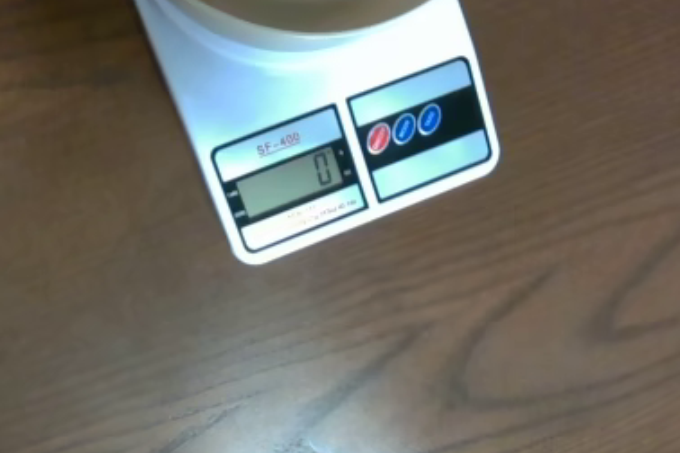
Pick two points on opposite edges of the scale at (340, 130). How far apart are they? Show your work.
True size ~ 15.0 cm
Edges: (184, 125), (463, 17)
Size in pixels = sqrt((463 - 184)**2 + (125 - 17)**2) = 299 px
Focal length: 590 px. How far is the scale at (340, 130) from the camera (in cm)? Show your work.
Depth = focal length * true size / size in pixels = 590 * 15.0 / 299 = 29.6 cm
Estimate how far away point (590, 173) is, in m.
0.329
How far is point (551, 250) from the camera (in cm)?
33.0
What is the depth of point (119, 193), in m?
0.300
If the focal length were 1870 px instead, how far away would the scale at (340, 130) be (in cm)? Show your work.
Depth = focal length * true size / size in pixels = 1870 * 15.0 / 299 = 93.8 cm
